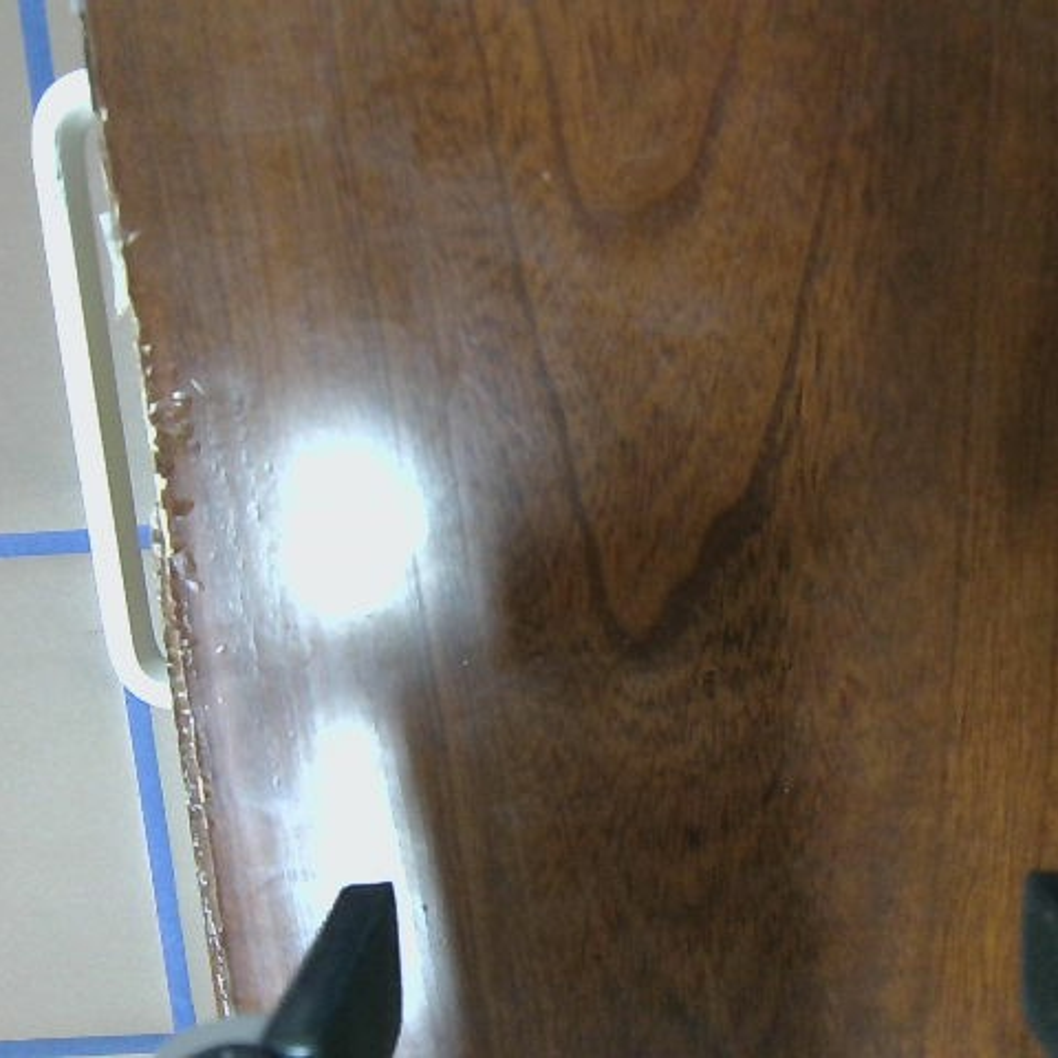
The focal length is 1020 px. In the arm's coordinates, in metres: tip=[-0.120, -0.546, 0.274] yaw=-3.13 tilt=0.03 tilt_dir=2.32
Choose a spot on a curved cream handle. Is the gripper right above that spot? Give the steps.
Curved cream handle: pixel (67, 120)
Where the gripper would land: (674, 747)
Gap right in the image ≈ -0.147 m
Gap up in the image ≈ 0.150 m
Image right, in the arm's axes = (cos(yaw), sin(yaw)) = (cos(-3.13), sin(-3.13)) = (-1.000, -0.012)
Image up, in the arm's axes = (-sin(yaw), cos(yaw)) = (0.012, -1.000)
Move = gap right × image right + gap up × image up = -0.147 × (-1.000, -0.012) + 0.150 × (0.012, -1.000) = (0.149, -0.148) m
Goal = tip + move = (-0.120, -0.546) + (0.149, -0.148) = (0.029, -0.694) m
Distance to move = √(0.149² + (-0.148)²) = 0.210 m
Lined up (within 0.02 m)? 0.210 ≥ 0.02, so no
